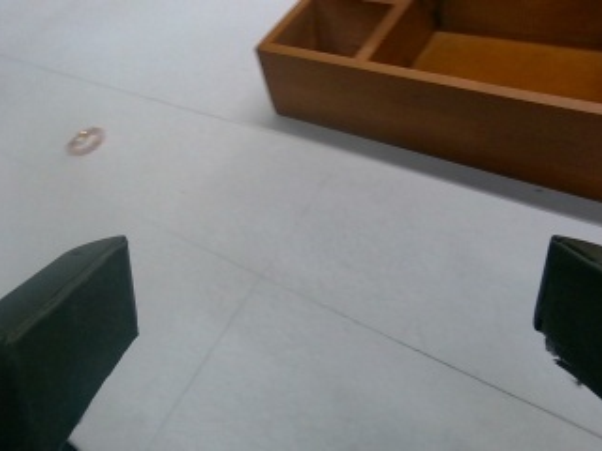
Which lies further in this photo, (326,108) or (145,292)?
(326,108)

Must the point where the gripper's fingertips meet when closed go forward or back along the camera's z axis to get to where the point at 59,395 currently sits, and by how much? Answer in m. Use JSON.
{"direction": "back", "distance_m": 0.050}

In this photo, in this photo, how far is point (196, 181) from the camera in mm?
260

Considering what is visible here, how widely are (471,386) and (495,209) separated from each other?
0.09m

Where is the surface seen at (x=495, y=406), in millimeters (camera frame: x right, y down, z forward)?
(77, 72, 161)

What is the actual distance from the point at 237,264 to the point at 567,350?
0.16 meters

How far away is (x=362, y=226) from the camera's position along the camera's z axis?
0.22 metres

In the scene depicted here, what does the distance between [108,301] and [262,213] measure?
16.2 centimetres

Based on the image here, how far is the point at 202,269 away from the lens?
22.2cm

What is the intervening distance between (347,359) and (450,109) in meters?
0.13

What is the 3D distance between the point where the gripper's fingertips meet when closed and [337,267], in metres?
0.10

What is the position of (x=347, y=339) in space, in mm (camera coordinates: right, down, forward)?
(21, 52, 187)

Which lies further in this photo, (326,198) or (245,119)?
(245,119)

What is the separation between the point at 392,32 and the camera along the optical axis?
0.23 metres

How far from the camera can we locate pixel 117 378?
19.7 centimetres

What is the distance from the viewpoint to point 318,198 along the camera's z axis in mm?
234

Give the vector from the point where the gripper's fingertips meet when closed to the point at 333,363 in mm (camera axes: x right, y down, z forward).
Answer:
(7, 55, 70)

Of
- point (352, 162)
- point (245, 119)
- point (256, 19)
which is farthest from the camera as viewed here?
point (256, 19)

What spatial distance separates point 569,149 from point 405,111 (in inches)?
3.09

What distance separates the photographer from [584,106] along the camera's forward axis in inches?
6.73

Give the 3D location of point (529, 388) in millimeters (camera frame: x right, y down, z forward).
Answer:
(91, 65, 163)

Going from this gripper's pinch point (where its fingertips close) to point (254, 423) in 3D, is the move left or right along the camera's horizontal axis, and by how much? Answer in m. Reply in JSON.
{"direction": "left", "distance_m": 0.027}

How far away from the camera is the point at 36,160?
304 mm

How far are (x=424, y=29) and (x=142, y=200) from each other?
0.715 ft

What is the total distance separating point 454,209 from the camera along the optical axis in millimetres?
214

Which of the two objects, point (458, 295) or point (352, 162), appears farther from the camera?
point (352, 162)

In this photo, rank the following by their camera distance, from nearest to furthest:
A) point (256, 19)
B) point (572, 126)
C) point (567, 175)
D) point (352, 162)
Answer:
point (572, 126) → point (567, 175) → point (352, 162) → point (256, 19)
